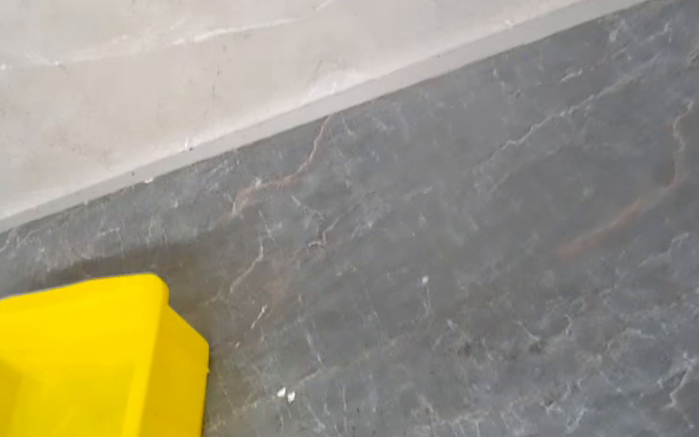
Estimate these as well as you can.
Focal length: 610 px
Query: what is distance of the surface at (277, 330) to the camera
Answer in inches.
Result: 15.5 inches
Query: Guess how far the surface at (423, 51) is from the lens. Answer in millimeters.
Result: 487 millimeters
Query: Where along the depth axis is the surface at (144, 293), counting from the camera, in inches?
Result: 13.7 inches
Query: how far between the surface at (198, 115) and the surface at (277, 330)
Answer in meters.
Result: 0.202 meters
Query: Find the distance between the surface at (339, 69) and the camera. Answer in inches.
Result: 19.4 inches
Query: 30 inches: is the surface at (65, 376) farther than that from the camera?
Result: no
